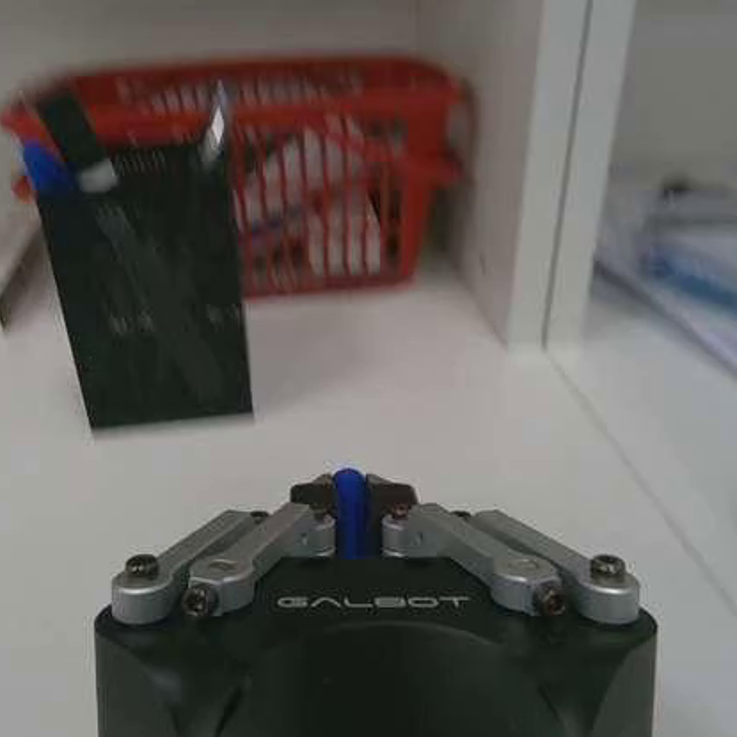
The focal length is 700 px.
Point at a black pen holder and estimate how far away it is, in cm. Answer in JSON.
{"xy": [144, 281], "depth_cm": 27.1}
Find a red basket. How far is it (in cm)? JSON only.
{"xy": [341, 173], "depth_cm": 36.7}
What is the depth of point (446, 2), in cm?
41.9
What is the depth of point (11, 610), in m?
0.22
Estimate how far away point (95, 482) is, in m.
0.28
